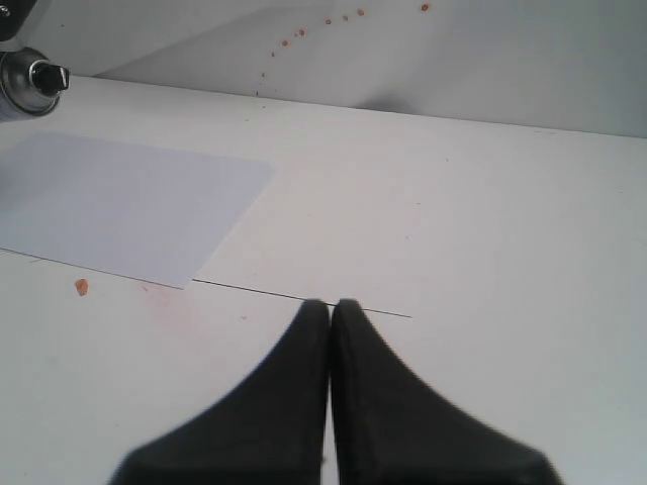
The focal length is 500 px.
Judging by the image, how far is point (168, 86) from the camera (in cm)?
73.8

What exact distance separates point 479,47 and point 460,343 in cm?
41.2

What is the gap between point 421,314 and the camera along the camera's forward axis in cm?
36.6

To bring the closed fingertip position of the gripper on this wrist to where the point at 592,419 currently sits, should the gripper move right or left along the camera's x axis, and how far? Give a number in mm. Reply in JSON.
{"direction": "right", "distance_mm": 160}

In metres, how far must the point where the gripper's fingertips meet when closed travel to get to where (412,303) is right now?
0.27

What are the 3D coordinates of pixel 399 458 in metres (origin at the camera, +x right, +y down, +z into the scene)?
(0.008, 0.026, 0.054)

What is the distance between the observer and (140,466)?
0.05 meters

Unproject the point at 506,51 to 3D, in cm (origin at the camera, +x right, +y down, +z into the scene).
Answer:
(22.4, -20.7, 61.0)

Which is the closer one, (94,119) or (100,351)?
(100,351)

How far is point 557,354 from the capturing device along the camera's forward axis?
0.34 metres

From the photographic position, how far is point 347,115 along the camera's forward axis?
0.67 metres

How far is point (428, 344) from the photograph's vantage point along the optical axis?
13.53 inches

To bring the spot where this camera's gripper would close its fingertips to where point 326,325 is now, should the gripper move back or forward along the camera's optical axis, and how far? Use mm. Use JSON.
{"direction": "back", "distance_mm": 20}

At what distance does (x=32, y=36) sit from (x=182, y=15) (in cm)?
25.1

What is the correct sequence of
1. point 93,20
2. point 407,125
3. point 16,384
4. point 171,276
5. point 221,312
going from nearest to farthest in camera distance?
point 16,384 → point 221,312 → point 171,276 → point 407,125 → point 93,20

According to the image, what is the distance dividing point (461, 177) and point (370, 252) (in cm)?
17.4

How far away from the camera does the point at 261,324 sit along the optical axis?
353 mm

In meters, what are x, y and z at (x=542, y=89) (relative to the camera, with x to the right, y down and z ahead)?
(0.274, -0.164, 0.627)

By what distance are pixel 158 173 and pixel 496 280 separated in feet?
1.15

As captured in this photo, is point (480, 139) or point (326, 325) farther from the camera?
point (480, 139)

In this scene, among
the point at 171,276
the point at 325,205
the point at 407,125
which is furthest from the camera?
the point at 407,125

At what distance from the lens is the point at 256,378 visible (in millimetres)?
80

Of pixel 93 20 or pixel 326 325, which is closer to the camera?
pixel 326 325

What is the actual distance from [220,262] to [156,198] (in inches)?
4.81

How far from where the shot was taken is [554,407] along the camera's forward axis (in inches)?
12.03

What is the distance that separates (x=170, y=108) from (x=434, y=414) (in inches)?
26.17

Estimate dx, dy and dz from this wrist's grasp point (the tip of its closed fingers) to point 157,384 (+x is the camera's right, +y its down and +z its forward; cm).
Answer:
(-10.4, 6.8, 19.1)
